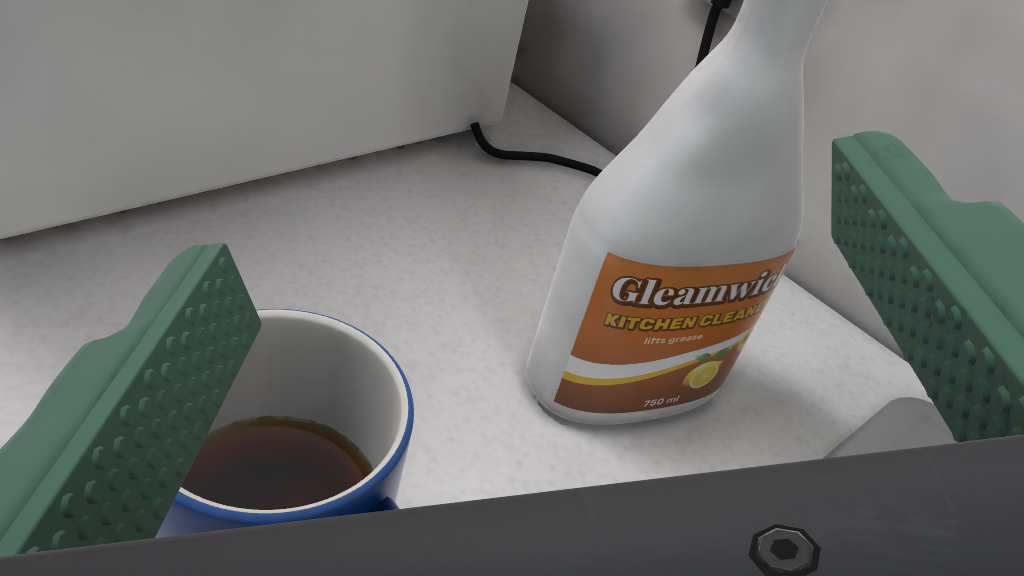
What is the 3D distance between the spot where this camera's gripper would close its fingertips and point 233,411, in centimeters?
16.8

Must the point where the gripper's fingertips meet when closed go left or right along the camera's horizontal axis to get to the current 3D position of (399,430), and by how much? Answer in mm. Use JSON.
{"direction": "left", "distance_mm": 35}

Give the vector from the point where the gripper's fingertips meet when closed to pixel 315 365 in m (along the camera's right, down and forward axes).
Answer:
(-0.068, 0.035, 0.122)

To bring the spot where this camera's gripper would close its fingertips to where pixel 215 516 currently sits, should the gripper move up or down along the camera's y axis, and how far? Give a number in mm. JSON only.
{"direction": "down", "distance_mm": 66}

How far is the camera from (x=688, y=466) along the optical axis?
0.376 meters

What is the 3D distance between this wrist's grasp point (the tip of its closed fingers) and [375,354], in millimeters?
118

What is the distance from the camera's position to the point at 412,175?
20.30 inches

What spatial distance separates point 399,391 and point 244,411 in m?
0.069

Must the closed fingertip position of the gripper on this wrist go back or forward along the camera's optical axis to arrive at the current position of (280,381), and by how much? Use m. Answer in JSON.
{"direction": "forward", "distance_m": 0.126}

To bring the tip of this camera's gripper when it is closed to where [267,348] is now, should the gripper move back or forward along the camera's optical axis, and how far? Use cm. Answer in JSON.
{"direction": "forward", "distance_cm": 11.5}

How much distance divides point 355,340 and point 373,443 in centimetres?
3.9

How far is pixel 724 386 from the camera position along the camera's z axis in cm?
42.4

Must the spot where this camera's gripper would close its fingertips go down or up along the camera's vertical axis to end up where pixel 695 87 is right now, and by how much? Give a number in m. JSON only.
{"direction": "up", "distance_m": 0.065}

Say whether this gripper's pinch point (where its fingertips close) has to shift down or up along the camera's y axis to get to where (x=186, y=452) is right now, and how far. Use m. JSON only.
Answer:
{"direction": "down", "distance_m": 0.036}

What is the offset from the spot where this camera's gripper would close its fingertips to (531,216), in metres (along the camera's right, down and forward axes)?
(0.010, -0.035, 0.356)

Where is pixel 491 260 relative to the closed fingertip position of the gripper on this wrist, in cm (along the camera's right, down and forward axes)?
(-1.4, -0.6, 31.3)

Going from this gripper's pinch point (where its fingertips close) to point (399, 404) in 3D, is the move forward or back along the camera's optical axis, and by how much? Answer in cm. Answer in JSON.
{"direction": "forward", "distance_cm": 9.3}

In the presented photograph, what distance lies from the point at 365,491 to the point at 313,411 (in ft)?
0.254

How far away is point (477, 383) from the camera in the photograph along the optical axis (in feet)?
1.275

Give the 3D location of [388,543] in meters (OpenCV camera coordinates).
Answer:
(-0.010, 0.021, 0.065)
